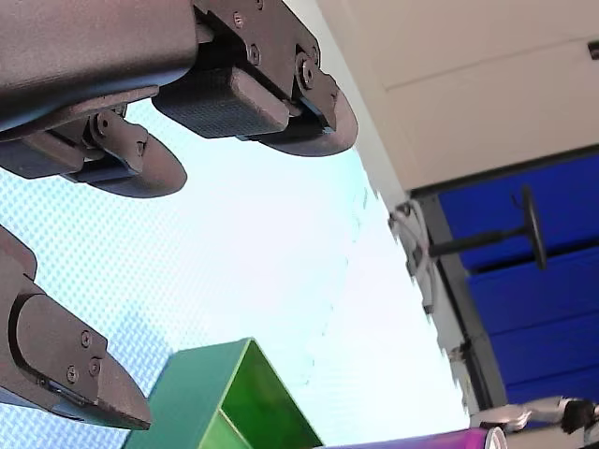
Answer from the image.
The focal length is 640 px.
What's the camera depth reading for the point at x=230, y=189? In m, please. Answer: 0.38
distance from camera to the point at x=230, y=169? In m, please. Answer: 0.38
Using depth, how far is the point at x=499, y=43 from the point at x=528, y=191? In m, please. Answer: 0.57
Tell me whether the point at x=360, y=394 is closer to the camera than the point at x=499, y=43. Write 1 for yes and 0 for no. Answer: 1
Need the farther of the point at x=538, y=369 and the point at x=478, y=96 from the camera. Answer: point at x=538, y=369
